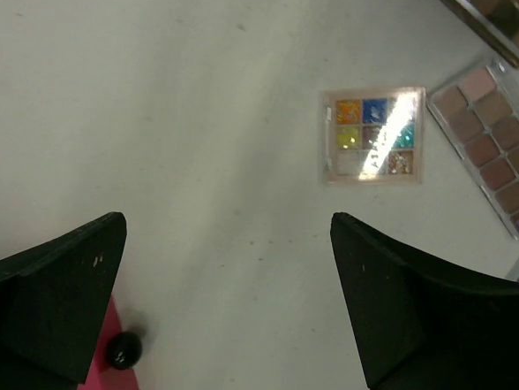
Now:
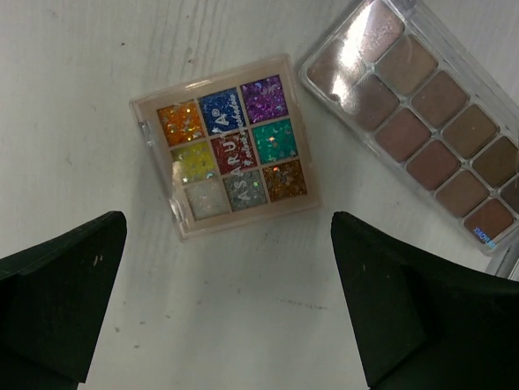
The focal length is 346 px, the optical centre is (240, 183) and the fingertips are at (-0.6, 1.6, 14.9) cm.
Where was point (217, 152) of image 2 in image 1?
[364, 134]
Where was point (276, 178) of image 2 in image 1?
[395, 159]
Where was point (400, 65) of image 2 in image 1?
[489, 108]
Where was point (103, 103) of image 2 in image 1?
[304, 90]
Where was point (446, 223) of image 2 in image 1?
[497, 216]
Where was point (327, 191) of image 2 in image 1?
[424, 176]
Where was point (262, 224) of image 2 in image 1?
[377, 188]
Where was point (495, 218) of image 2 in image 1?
out of view
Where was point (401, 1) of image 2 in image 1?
[497, 71]
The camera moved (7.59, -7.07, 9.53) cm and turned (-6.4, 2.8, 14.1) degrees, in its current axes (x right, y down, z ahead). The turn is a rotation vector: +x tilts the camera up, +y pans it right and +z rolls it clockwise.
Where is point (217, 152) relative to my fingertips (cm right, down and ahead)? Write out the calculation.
In image 1: (364, 134)
Lens distortion: small
With the camera's turn undone = (364, 134) rotated by (6.4, -2.8, -14.1) degrees = (328, 68)
Shift in x = 328 - 217 = 111 px
Pixels from centre = 328 - 240 = 88 px
Depth = (focal length * move right - pixels from centre * move ahead) / shift = (346 * 7.59 - 88 * 9.53) / 111 = (2626.14 - 838.64) / 111 = 1787.5 / 111 = 16.1 cm
Right of the camera = (x - centre x) * depth / focal length = (217 - 240) * 16.1 / 346 = -1.1 cm
Down from the camera = (y - centre y) * depth / focal length = (152 - 183) * 16.1 / 346 = -1.4 cm
Offset = (right, down, depth) - fingertips = (-1.1, -1.4, 16.1) - (-0.6, 1.6, 14.9) = (-0.5, -3.0, 1.2) cm
Between the fingers? no
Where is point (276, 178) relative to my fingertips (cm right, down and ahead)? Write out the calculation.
In image 1: (395, 159)
Lens distortion: small
With the camera's turn undone = (395, 159) rotated by (6.4, -2.8, -14.1) degrees = (363, 86)
Shift in y = 86 - 178 = -92 px
Pixels from centre = 86 - 183 = -97 px
Depth = (focal length * move down - pixels from centre * move ahead) / shift = (346 * (-7.07) - (-97) * 9.53) / (-92) = (-2446.22 - (-924.41)) / (-92) = -1521.81 / (-92) = 16.5 cm
Right of the camera = (x - centre x) * depth / focal length = (276 - 240) * 16.5 / 346 = 1.7 cm
Down from the camera = (y - centre y) * depth / focal length = (178 - 183) * 16.5 / 346 = -0.2 cm
Offset = (right, down, depth) - fingertips = (1.7, -0.2, 16.5) - (-0.6, 1.6, 14.9) = (2.3, -1.8, 1.6) cm
Between the fingers? no
